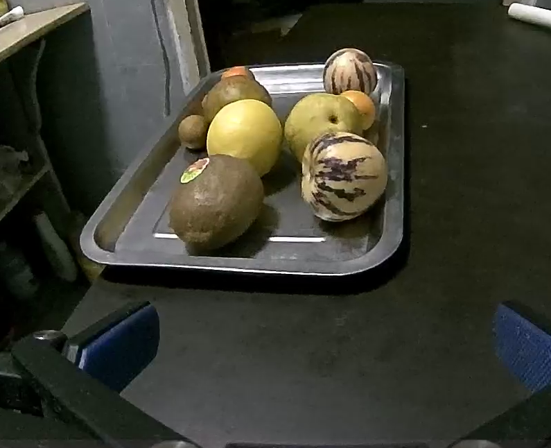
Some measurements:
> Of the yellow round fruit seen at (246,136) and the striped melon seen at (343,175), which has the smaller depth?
The striped melon.
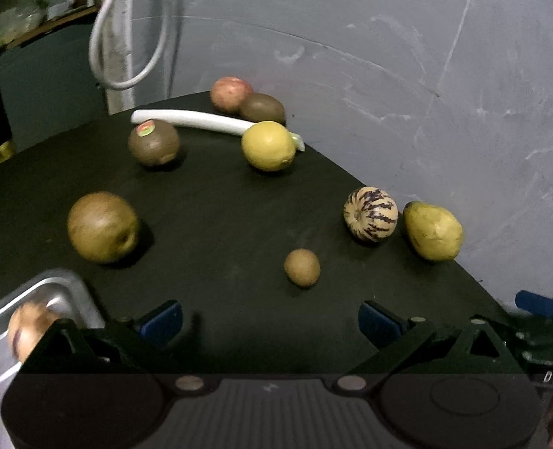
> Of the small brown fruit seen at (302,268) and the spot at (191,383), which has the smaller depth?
The spot at (191,383).
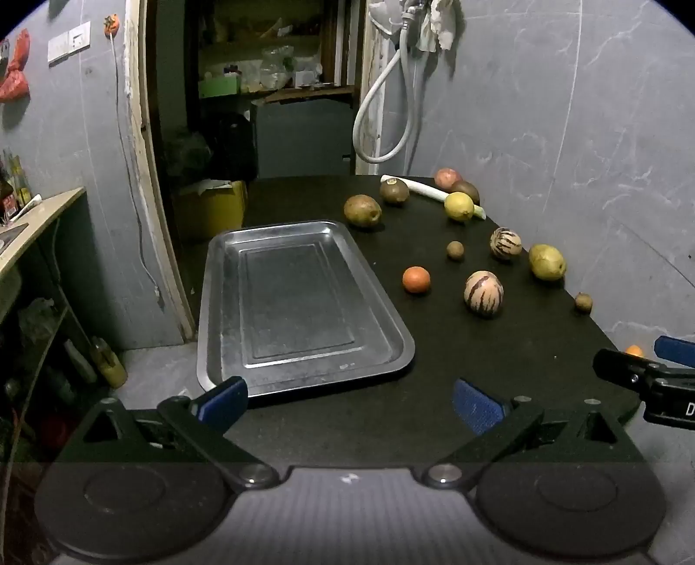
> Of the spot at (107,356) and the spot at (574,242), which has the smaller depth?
The spot at (574,242).
